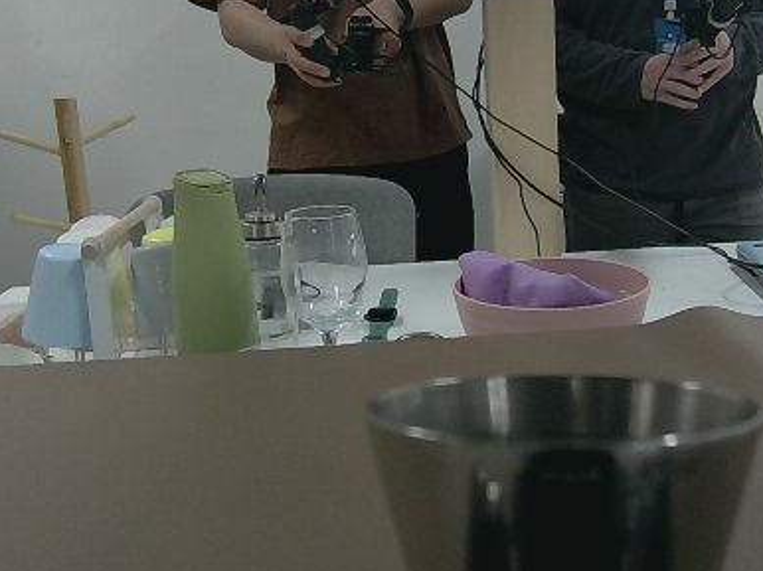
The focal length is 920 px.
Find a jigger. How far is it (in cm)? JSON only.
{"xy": [562, 504], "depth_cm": 19.0}
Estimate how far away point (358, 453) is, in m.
0.534
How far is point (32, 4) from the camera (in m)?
2.404
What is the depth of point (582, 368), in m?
0.651
